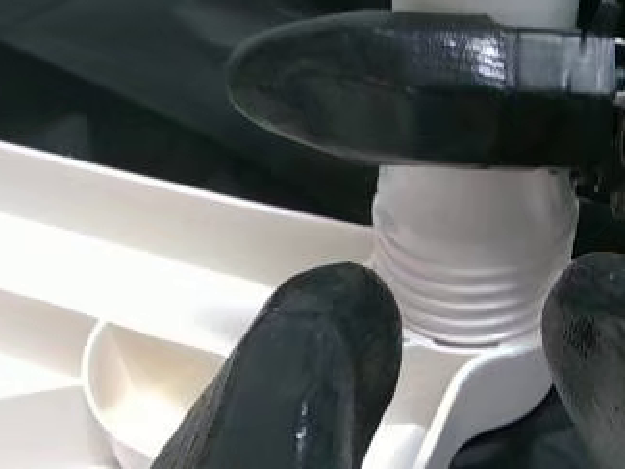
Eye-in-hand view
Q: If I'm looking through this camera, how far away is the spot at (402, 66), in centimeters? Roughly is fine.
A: 13
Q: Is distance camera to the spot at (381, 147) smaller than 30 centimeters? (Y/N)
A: Y
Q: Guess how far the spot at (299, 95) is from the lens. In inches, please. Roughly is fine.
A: 6
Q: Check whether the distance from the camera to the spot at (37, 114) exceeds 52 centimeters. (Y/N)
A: N
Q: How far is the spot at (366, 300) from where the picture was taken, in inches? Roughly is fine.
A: 4
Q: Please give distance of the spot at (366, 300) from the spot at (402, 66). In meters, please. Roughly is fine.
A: 0.06
